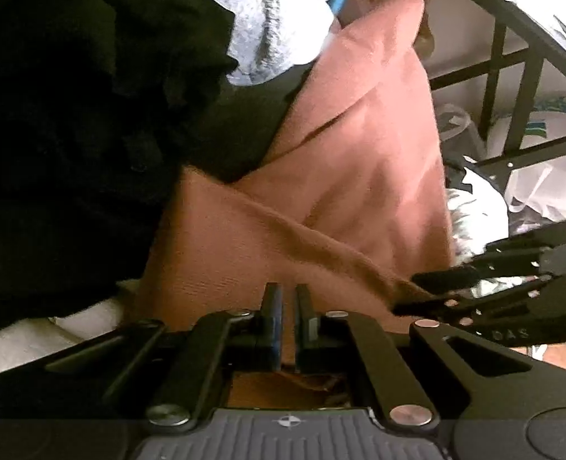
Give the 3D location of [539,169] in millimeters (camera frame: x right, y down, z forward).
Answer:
(610, -134, 852)

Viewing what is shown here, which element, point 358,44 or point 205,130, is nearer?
point 205,130

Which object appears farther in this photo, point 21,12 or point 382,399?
point 21,12

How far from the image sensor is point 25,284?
0.181m

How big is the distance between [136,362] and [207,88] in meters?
0.166

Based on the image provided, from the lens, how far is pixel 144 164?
0.703 ft

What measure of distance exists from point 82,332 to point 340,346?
173 mm

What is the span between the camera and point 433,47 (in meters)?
0.899

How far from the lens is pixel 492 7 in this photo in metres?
0.457

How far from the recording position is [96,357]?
7.8cm

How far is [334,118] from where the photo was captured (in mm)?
303

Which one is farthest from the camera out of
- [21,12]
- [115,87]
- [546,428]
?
[115,87]

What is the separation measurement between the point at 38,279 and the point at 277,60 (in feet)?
0.683

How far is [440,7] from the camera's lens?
2.787ft

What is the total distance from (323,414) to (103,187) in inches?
7.06

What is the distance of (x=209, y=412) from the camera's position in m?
0.062

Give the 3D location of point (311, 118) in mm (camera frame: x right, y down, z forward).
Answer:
(20, -80, 293)
